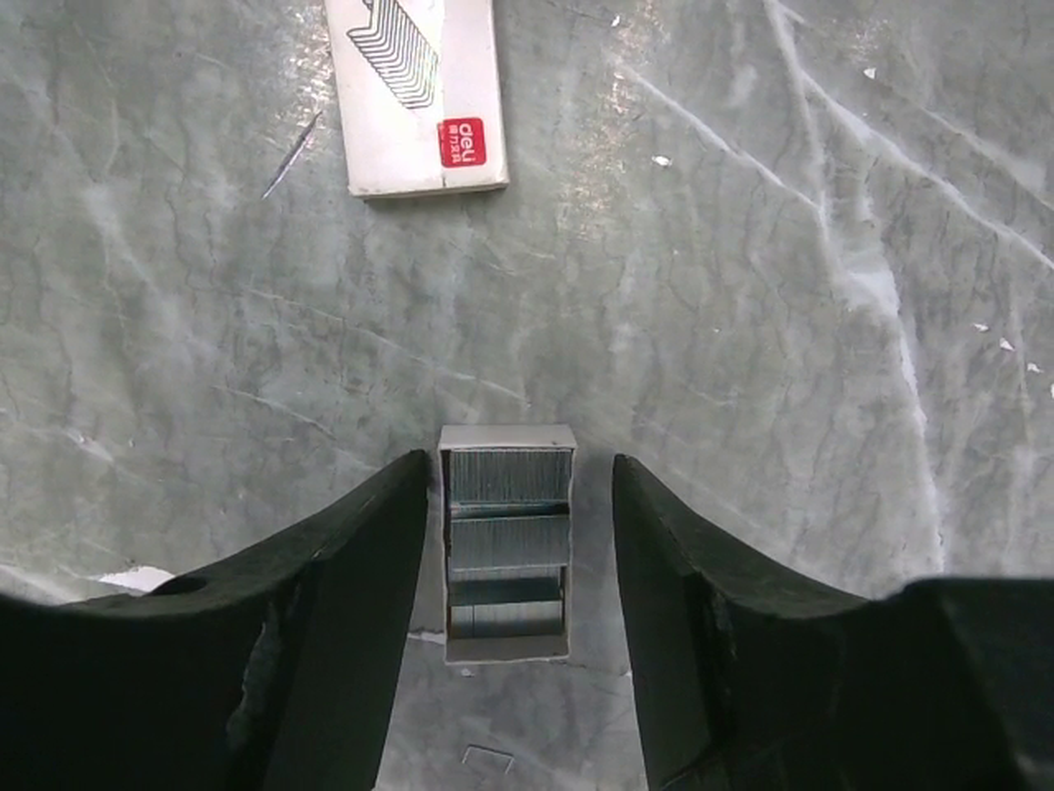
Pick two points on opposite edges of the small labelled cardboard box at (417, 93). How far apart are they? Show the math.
Actual size ≈ 2.9 cm
Endpoints: (339, 101), (497, 86)
Size in the image = √((497 − 339)² + (101 − 86)²) = 159 px
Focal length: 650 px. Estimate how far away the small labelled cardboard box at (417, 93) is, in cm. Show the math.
Distance = focal length × actual size ÷ size in the image = 650 × 2.9 ÷ 159 = 11.9 cm
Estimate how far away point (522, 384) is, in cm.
15.0
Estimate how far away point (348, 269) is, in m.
0.140
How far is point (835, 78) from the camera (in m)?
0.141
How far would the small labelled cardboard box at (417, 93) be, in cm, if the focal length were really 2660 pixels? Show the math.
Distance = focal length × actual size ÷ size in the image = 2660 × 2.9 ÷ 159 = 48.5 cm
